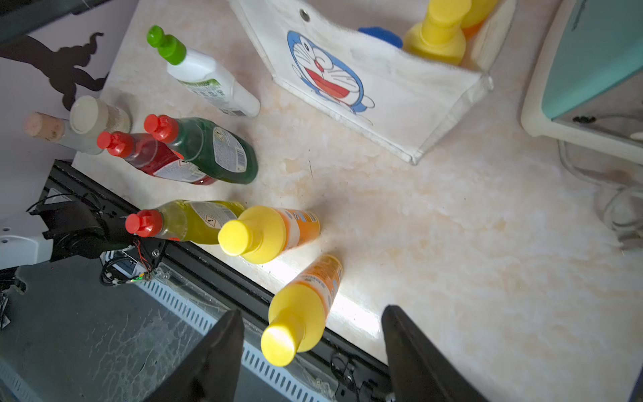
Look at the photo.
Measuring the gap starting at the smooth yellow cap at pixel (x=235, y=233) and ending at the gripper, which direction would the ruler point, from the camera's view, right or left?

right

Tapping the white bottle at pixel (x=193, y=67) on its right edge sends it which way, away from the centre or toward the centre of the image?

away from the centre

